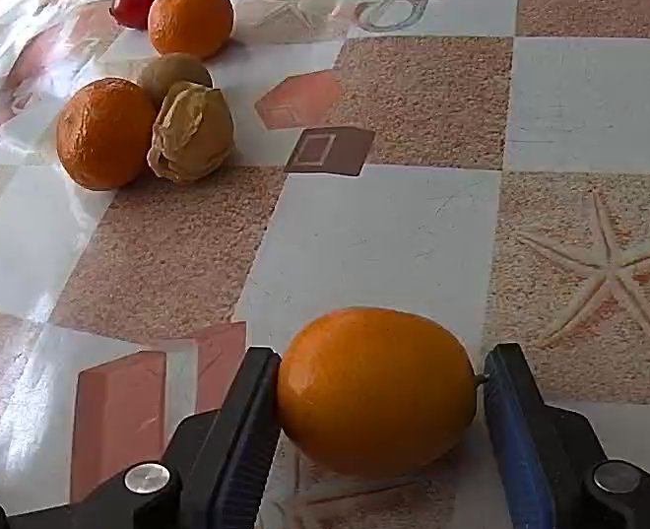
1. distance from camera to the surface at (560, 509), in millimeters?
70 mm or so.
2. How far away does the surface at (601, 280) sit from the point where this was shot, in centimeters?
It's about 13.3 cm away.
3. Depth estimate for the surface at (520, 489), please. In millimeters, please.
It's roughly 84 mm from the lens.
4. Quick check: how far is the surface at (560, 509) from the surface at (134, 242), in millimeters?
Around 148 mm, point to point.
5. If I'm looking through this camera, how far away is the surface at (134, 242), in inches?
Estimated at 7.2 in.
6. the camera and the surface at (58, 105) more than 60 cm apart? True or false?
false
